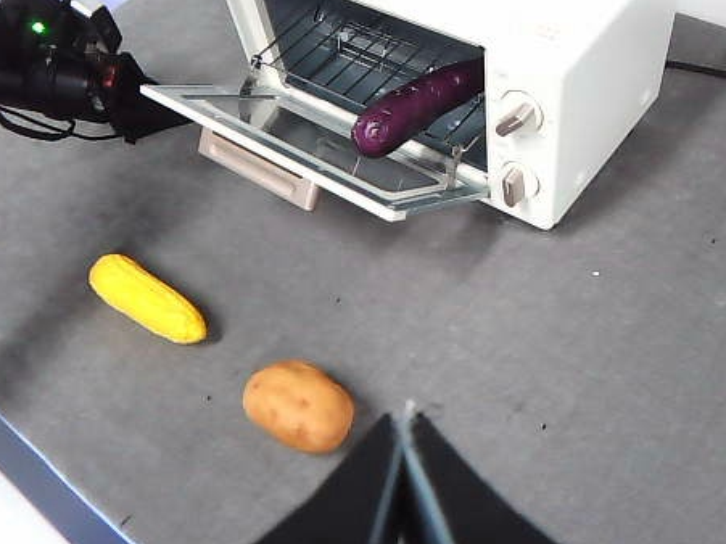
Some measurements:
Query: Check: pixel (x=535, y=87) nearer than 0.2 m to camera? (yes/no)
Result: No.
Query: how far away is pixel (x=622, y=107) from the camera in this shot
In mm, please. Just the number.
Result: 637
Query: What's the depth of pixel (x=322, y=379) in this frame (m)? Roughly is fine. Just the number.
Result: 0.56
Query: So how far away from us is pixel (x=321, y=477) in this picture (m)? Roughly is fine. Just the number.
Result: 0.56
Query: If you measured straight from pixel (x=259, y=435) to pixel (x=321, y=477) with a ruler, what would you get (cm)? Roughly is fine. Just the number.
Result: 6
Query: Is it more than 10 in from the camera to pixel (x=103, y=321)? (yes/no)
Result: Yes.
